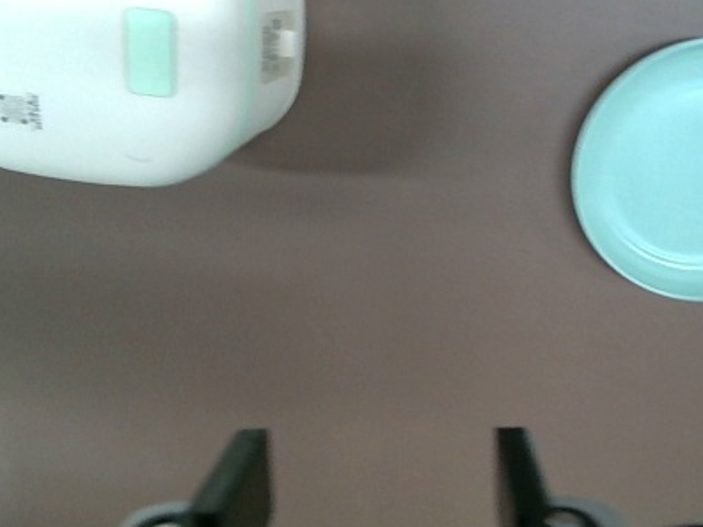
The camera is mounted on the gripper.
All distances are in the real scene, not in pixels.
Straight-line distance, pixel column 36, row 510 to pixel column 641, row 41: 74 cm.
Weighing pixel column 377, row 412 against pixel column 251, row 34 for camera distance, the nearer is pixel column 251, row 34.
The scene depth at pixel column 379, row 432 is 64 cm.
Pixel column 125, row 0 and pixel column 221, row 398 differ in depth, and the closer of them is pixel column 125, row 0.
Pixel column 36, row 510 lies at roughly 77 cm from the camera.
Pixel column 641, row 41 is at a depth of 46 cm.
